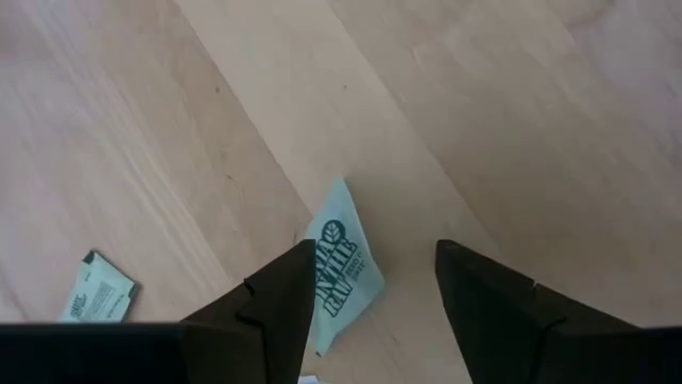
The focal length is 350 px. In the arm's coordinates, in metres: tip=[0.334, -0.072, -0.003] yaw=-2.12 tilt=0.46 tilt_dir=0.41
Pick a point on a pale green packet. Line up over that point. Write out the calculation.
Pale green packet: at (348, 278)
Going straight down, the gripper lands at: (376, 250)
Error right in the image: about -0.008 m
Error up in the image: about -0.010 m
Image right, in the arm's axes = (cos(yaw), sin(yaw)) = (cos(-2.12), sin(-2.12)) = (-0.522, -0.853)
Image up, in the arm's axes = (-sin(yaw), cos(yaw)) = (0.853, -0.522)
Move = error right * image right + error up * image up = -0.008 * (-0.522, -0.853) + (-0.010) * (0.853, -0.522) = (-0.004, 0.012) m
New position = tip + move = (0.334, -0.072) + (-0.004, 0.012) = (0.330, -0.060) m
Distance to move = sqrt((-0.004)^2 + 0.012^2) = 0.013 m
Lined up to begin with (within 0.02 m)? 0.013 < 0.02, so yes
